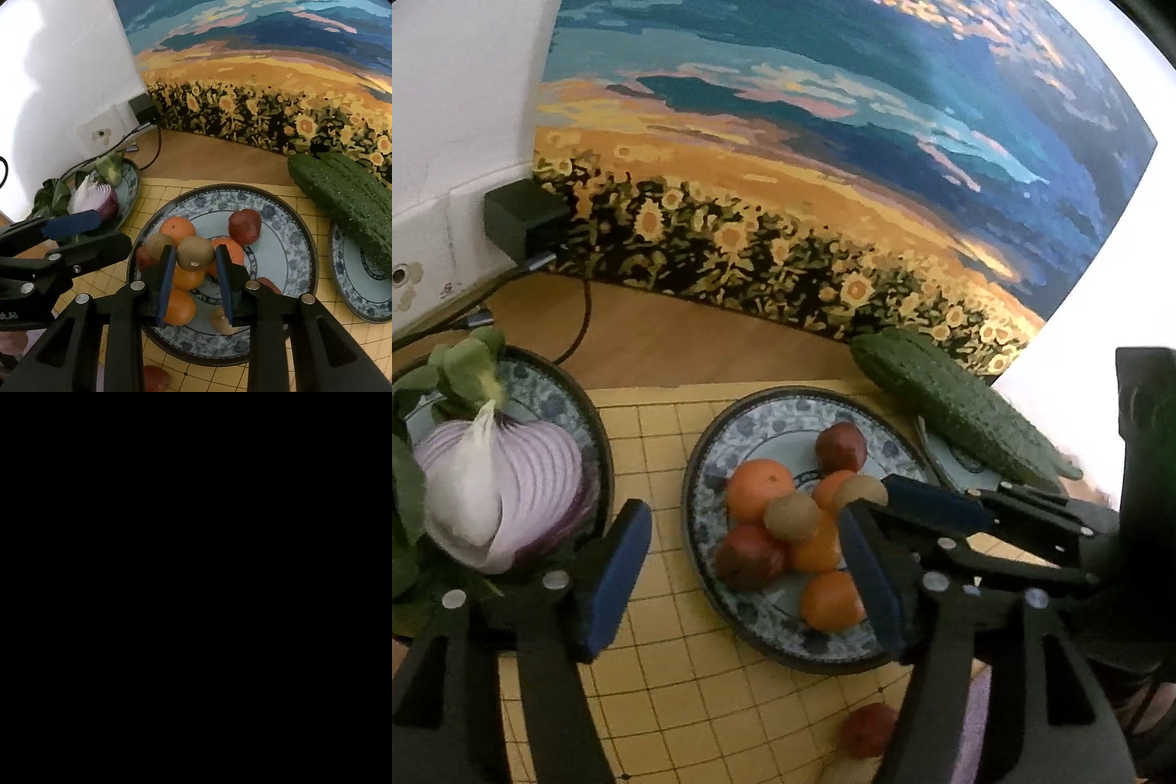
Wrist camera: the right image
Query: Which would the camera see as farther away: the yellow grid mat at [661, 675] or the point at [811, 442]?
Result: The point at [811, 442].
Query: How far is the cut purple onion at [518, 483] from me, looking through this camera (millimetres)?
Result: 108 millimetres.
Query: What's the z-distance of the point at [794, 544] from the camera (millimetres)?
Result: 156 millimetres.
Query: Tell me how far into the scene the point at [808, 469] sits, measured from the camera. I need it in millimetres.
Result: 221 millimetres.
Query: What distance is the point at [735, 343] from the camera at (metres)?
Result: 0.283 metres.
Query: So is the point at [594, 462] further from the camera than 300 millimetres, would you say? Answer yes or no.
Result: No.
